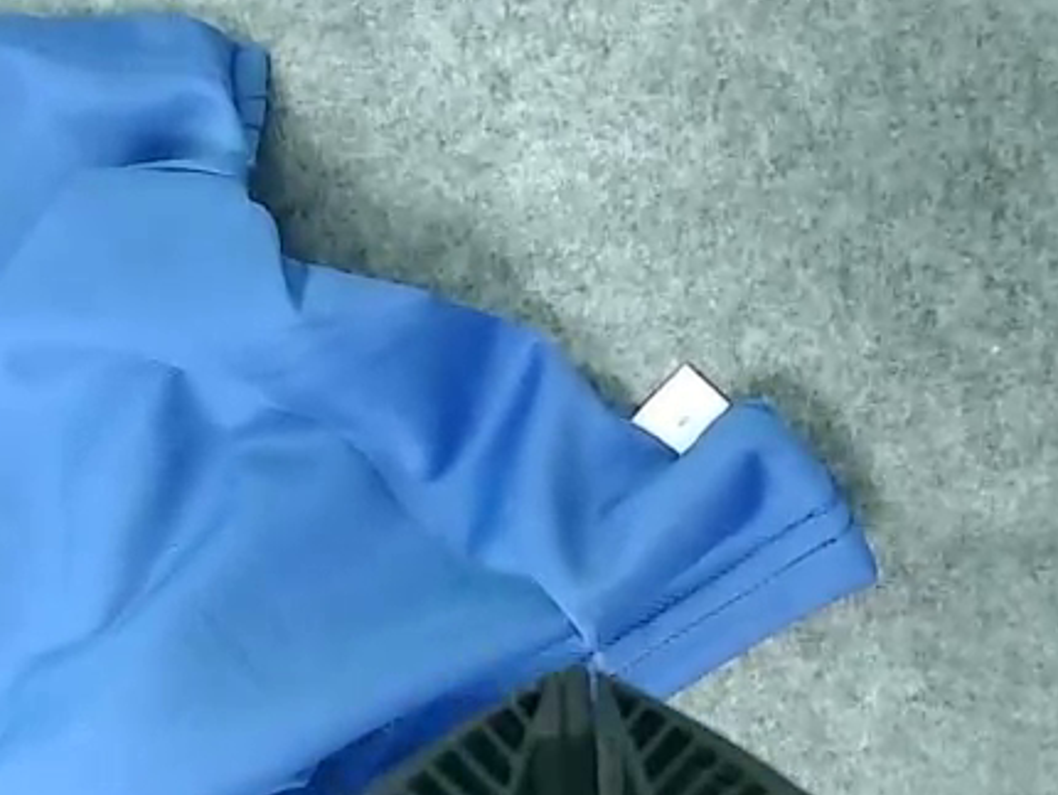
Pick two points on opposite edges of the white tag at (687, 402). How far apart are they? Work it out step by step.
Actual size: about 1.6 cm
Endpoints: (657, 438), (707, 380)
Size in pixels = sqrt((707 - 657)^2 + (438 - 380)^2) = 77 px
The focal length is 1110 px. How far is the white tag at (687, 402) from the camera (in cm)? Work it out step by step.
Distance from the camera = focal length * actual size / size in pixels = 1110 * 1.6 / 77 = 23.1 cm
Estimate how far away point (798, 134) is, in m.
0.223
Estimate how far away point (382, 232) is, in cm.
23.0
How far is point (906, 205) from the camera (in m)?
0.225
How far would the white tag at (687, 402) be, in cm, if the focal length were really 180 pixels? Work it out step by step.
Distance from the camera = focal length * actual size / size in pixels = 180 * 1.6 / 77 = 3.7 cm
